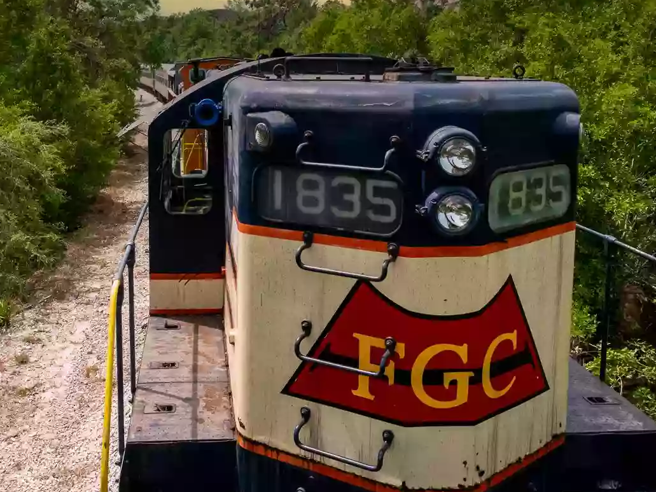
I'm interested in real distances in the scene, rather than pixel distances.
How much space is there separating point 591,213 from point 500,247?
34.6ft

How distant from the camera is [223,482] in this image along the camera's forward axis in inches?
179

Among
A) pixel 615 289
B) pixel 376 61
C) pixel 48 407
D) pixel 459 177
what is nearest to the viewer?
pixel 459 177

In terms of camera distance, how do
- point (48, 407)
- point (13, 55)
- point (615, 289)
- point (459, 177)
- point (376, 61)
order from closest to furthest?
1. point (459, 177)
2. point (376, 61)
3. point (48, 407)
4. point (615, 289)
5. point (13, 55)

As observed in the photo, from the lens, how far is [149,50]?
176ft

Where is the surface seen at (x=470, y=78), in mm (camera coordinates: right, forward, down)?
(813, 4666, -985)

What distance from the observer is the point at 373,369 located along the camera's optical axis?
154 inches

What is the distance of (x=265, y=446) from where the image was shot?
4.31 metres

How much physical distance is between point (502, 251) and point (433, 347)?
0.57 metres

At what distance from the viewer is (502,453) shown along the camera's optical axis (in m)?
4.21

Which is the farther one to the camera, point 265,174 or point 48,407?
point 48,407

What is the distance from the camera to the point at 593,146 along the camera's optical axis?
14013 millimetres

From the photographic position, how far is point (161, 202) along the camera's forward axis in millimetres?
6382

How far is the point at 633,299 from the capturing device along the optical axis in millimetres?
15040

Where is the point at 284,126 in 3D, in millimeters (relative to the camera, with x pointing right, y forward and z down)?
(-223, 3832, -595)

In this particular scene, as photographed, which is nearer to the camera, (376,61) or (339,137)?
(339,137)

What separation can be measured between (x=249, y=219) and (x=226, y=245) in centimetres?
190

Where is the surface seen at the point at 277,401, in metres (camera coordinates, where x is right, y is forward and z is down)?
(-0.28, 4.21, 0.83)

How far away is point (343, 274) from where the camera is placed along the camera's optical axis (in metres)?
3.87

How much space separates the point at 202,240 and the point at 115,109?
2166 cm

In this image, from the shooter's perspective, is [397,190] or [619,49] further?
[619,49]

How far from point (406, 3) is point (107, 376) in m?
41.7

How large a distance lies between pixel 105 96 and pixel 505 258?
2672 cm
